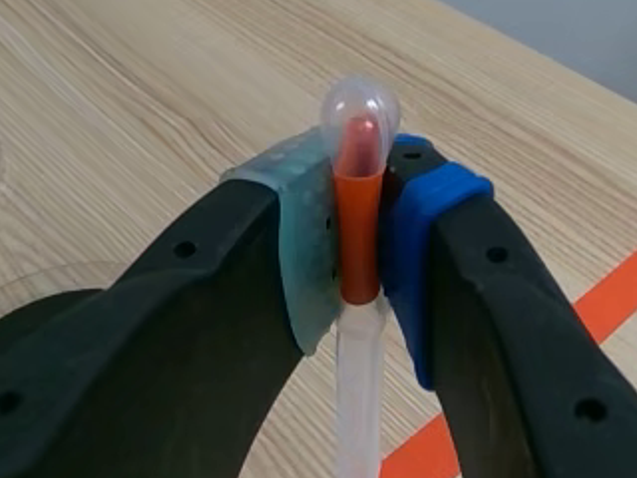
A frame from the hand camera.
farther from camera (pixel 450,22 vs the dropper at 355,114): pixel 450,22
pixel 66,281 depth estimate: 319 mm
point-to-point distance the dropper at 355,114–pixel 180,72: 361 mm
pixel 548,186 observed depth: 372 mm
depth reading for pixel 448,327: 92 mm
